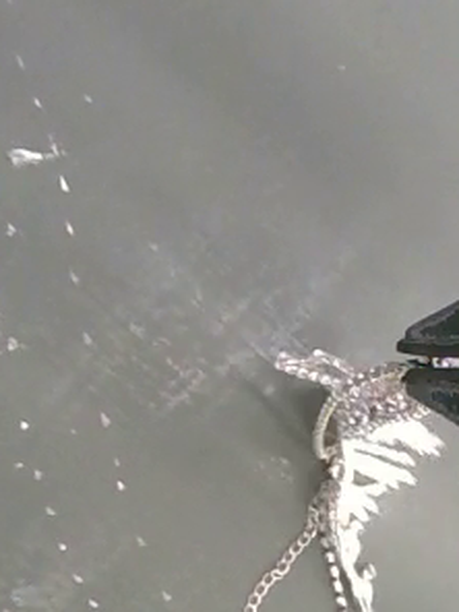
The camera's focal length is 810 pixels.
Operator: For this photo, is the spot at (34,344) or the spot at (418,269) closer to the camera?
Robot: the spot at (34,344)
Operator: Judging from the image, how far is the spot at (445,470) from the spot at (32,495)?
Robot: 11.4 cm
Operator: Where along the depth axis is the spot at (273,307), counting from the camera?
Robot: 22.5 cm
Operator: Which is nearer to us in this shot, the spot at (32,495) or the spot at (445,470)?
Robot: the spot at (32,495)
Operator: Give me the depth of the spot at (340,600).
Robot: 21.2 cm
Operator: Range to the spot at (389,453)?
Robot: 22.5 cm
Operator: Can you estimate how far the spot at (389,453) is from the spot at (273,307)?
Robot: 5.3 cm
